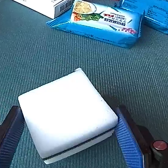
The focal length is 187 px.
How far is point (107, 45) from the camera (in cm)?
20.5
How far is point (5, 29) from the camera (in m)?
0.22
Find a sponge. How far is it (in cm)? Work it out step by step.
Location: (65, 114)
Edge pixels: (29, 132), (103, 98)
Size in the image = √((103 - 29)² + (132 - 98)²) = 81 px
True size ≈ 4.9 cm
Distance = focal length · true size / size in the image = 187 · 4.9 / 81 = 11.3 cm
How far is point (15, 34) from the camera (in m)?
0.21
